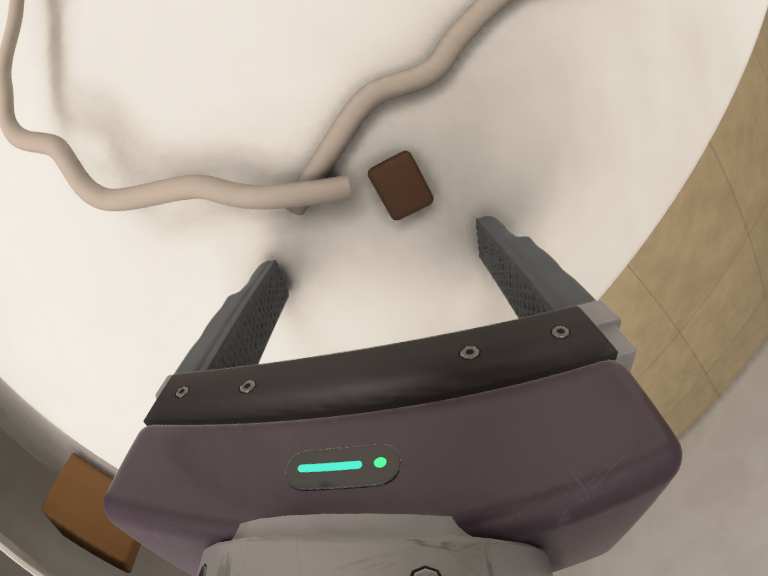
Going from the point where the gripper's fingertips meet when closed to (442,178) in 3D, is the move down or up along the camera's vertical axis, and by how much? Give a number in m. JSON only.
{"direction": "up", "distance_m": 0.040}

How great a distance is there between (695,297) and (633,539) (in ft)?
5.726

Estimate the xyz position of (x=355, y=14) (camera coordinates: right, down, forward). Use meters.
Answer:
(-0.014, -0.133, 0.128)

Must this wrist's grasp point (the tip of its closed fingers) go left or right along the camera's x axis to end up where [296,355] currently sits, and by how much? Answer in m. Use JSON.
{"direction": "left", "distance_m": 0.055}

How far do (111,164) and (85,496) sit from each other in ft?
4.153

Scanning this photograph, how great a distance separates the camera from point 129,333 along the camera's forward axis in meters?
0.214

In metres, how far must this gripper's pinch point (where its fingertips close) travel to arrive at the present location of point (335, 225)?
0.029

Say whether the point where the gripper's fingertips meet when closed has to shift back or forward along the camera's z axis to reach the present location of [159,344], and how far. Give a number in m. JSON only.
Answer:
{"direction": "forward", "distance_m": 0.034}

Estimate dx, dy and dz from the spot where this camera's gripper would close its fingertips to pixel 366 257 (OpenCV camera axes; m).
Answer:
(-0.006, 0.000, 0.004)

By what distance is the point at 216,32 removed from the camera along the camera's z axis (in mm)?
127

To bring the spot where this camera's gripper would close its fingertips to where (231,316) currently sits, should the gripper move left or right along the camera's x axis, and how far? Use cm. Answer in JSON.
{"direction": "left", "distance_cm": 6.0}

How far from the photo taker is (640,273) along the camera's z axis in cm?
99.3

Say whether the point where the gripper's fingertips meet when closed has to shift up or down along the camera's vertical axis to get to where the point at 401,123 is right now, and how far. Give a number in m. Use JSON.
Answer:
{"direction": "up", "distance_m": 0.065}

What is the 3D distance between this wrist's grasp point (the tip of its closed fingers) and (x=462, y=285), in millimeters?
53

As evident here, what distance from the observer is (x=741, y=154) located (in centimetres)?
74.5

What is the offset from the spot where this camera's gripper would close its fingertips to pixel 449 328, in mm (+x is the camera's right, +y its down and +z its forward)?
(45, 42, 27)

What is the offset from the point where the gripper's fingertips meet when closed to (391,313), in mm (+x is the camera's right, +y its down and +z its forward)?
(8, 32, 21)

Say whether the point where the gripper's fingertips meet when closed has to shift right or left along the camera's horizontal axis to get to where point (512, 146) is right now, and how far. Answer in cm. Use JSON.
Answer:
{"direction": "right", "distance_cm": 7.1}

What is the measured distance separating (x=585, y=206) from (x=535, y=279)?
105 mm

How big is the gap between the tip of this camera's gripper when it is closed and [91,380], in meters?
0.313
